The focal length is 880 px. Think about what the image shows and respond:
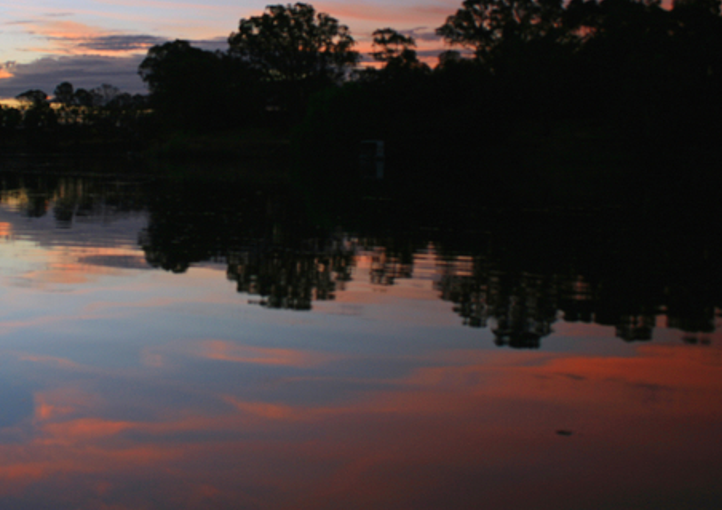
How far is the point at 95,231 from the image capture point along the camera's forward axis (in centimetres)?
1776

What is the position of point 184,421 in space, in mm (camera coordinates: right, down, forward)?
(-1255, 1179, 6310)

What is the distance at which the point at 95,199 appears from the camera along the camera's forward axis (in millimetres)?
27220

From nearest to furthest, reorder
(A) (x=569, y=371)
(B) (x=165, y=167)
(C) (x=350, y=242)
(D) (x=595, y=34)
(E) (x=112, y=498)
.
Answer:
(E) (x=112, y=498) → (A) (x=569, y=371) → (C) (x=350, y=242) → (B) (x=165, y=167) → (D) (x=595, y=34)

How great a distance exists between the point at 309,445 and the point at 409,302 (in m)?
4.87

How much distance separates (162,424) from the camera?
20.4ft

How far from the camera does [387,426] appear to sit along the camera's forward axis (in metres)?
6.47

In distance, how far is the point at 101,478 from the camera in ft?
17.4

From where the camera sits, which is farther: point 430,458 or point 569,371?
point 569,371

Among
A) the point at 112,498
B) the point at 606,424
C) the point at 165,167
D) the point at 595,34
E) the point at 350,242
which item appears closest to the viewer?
the point at 112,498

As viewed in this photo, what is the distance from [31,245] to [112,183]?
23.7 metres

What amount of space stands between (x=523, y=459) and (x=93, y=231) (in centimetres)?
1353

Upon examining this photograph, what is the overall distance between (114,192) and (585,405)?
26.2m

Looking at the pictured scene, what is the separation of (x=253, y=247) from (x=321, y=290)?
13.7ft

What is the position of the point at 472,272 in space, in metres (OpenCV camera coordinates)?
(1.57, 0.24, 13.10)

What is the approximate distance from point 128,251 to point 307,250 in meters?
3.05

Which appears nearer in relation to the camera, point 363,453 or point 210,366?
point 363,453

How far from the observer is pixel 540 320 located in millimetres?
9979

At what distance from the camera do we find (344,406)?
685 centimetres

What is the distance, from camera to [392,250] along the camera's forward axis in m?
15.4

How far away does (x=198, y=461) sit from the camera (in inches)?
221

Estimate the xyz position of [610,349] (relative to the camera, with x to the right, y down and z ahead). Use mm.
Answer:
(2343, 873, 8915)

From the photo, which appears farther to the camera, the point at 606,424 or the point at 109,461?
the point at 606,424
